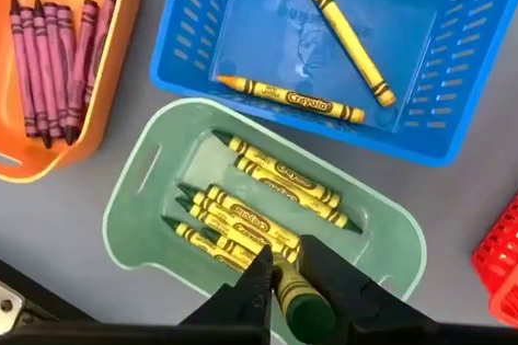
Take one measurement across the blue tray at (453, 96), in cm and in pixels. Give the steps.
Physical size ≈ 15.4 cm
Opposite edges: (152, 79), (487, 79)
Size in the image = 487 − 152 = 335 px
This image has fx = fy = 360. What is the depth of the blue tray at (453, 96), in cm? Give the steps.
Depth = focal length × physical size ÷ size in the image = 360 × 15.4 ÷ 335 = 16.5 cm
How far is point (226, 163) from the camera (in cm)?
23.2
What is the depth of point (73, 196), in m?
0.256
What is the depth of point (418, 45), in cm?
20.6
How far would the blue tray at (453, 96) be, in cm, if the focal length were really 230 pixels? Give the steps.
Depth = focal length × physical size ÷ size in the image = 230 × 15.4 ÷ 335 = 10.6 cm
